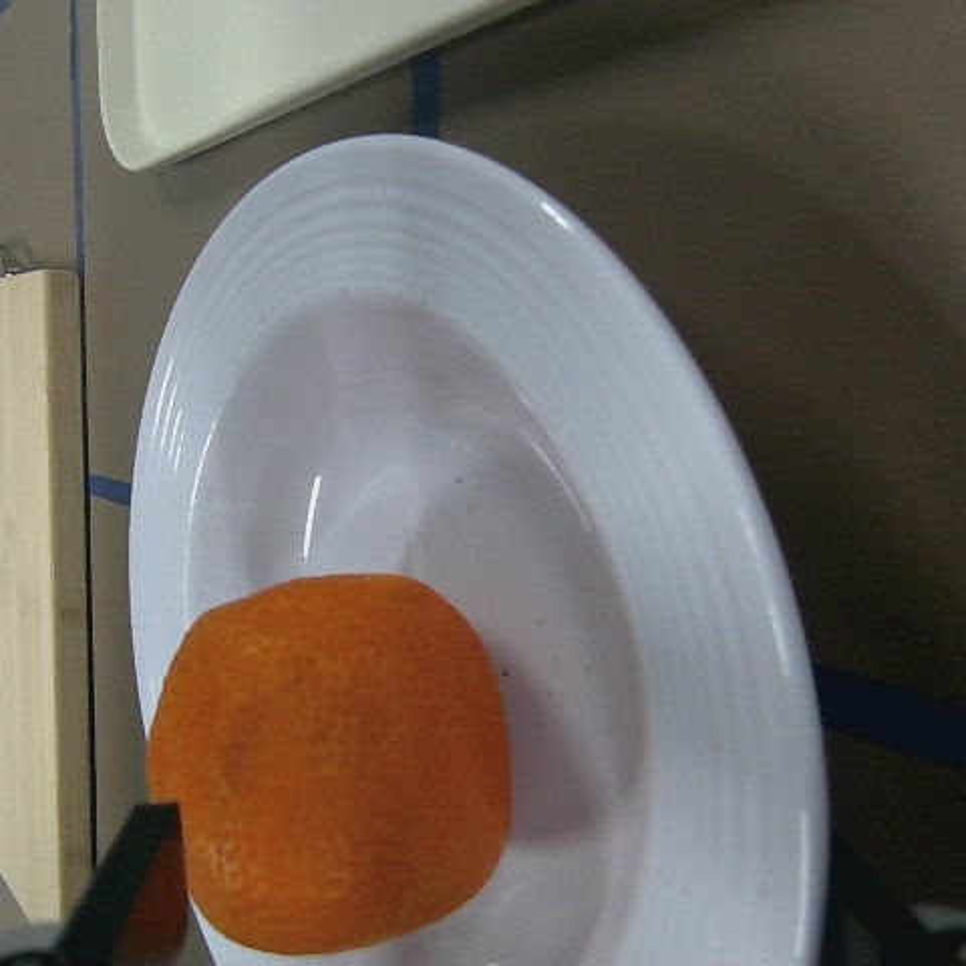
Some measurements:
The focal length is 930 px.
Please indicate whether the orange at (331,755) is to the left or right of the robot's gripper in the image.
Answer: left
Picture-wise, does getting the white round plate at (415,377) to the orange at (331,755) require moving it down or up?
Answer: down
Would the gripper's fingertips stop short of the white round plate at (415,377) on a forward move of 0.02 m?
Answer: yes
